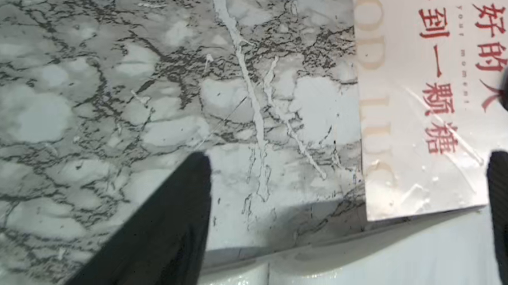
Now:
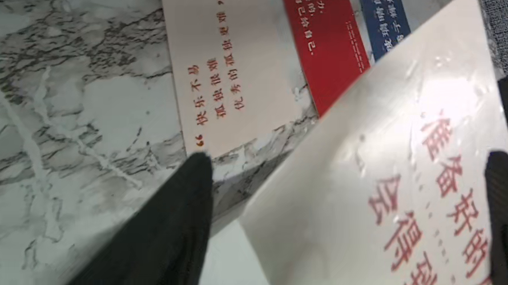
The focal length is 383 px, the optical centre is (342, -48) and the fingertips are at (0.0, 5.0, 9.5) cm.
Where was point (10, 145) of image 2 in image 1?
[246, 113]
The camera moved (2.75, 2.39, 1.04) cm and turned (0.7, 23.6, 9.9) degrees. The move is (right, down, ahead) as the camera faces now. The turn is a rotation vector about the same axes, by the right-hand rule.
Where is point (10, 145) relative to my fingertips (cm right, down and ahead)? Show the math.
In image 1: (246, 113)
Lens distortion: small
Without the rotation = (246, 113) rotated by (-0.7, -23.6, -9.9) degrees = (86, 185)
Shift in x = 86 - 10 = 76 px
Pixels from centre = 86 - 342 = -256 px
Depth = (focal length * move right - pixels from centre * move ahead) / shift = (383 * 2.75 - (-256) * 1.04) / 76 = (1053.25 - (-266.24)) / 76 = 1319.49 / 76 = 17.4 cm
Right of the camera ~ -15.2 cm
Down from the camera ~ 8.2 cm
From the fingertips = (right, down, depth) - fingertips = (-15.2, 8.2, 17.4) - (0.0, 5.0, 9.5) = (-15.2, 3.2, 7.9) cm
Between the fingers? no
